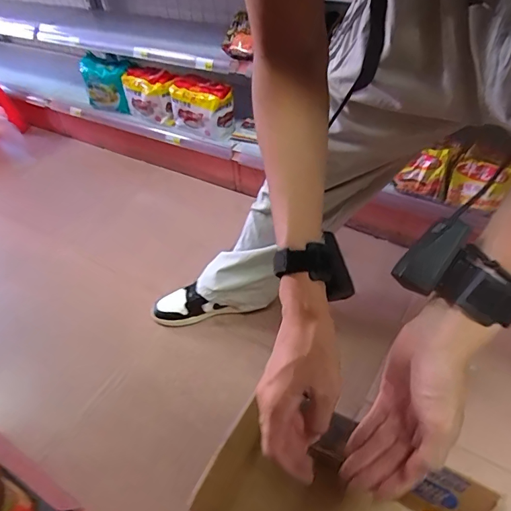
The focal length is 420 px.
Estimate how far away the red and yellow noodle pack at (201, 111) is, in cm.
127.3
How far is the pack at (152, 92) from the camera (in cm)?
133.9
